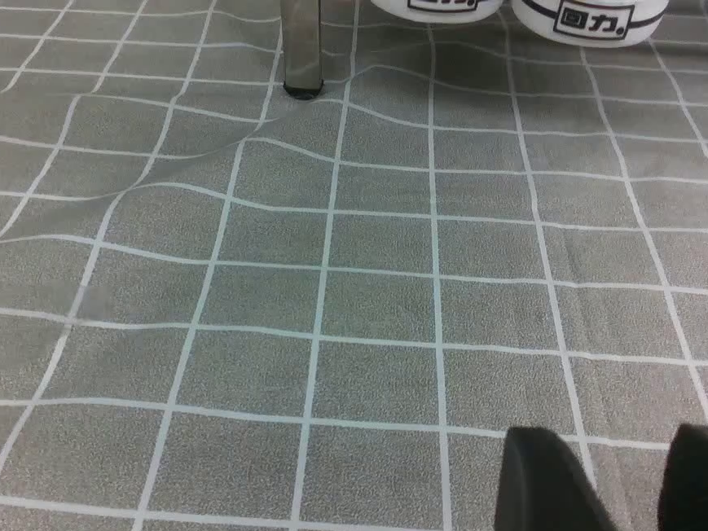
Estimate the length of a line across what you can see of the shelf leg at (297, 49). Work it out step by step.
Physical size ≈ 2.1 cm
Opposite edges: (281, 50), (321, 49)
Apparent size = √((321 - 281)² + (50 - 49)²) = 40 px
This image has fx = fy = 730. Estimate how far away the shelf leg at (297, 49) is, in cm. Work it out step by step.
Depth = focal length × physical size / apparent size = 730 × 2.1 / 40 = 38.3 cm
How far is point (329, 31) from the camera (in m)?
0.467
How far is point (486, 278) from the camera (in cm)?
31.1
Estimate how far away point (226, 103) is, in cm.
40.6
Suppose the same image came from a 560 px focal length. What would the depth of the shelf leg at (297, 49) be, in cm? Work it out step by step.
Depth = focal length × physical size / apparent size = 560 × 2.1 / 40 = 29.4 cm
